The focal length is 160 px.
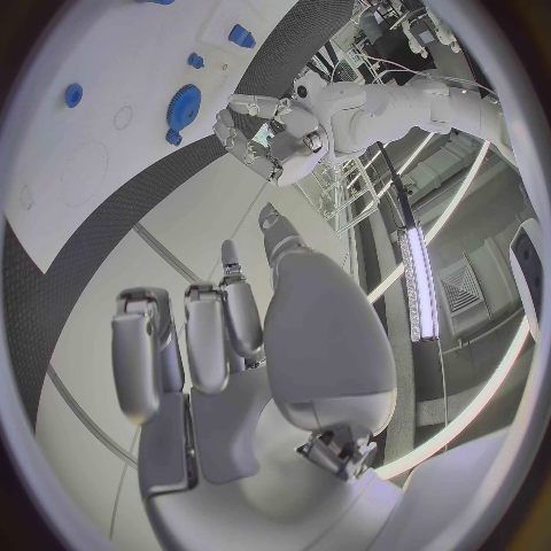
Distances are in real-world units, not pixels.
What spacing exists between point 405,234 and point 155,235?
1380mm

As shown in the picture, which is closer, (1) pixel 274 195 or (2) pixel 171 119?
(2) pixel 171 119

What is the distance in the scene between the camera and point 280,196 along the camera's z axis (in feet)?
3.440

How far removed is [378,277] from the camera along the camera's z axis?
75.28 inches

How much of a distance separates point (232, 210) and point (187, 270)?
446 millimetres

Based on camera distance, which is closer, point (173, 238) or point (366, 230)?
point (173, 238)

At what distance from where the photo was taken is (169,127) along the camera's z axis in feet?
0.552

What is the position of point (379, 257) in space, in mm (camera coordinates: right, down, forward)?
(1654, -204, 1990)

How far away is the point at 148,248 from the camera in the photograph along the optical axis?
851mm

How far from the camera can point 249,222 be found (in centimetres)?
98.9

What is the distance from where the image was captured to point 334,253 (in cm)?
123.5

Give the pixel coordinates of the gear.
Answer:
(184,106)

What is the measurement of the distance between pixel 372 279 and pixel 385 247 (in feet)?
1.489

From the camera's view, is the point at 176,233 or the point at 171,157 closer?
the point at 171,157

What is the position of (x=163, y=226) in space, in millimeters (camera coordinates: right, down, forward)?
(-715, -257, 876)

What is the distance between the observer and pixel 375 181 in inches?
97.48

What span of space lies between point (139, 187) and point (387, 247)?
2.631m

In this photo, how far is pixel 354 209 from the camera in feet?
8.119
